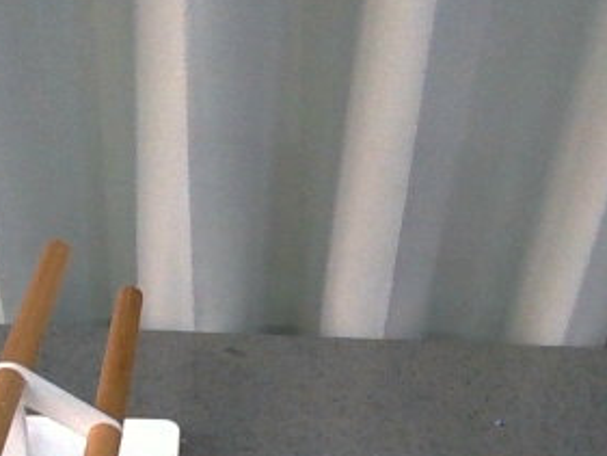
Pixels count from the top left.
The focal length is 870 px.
Is point (521, 186) in excess of 100 centimeters from the lens? Answer: Nope.
Is point (210, 29) in excess of 33 centimeters from the lens? Answer: Yep.
Is point (398, 357) in excess of 37 centimeters from the lens? Answer: Yep.
Is point (534, 327) in excess of 49 centimeters from the lens? Answer: Yep.
Is point (141, 422) in excess of 20 centimeters from the lens? Answer: Yep.
Is point (78, 184) in excess of 33 centimeters from the lens? Answer: Yep.
What is the distance between the camera and point (536, 349)? A rough figure will do. Answer: Roughly 69 centimeters.
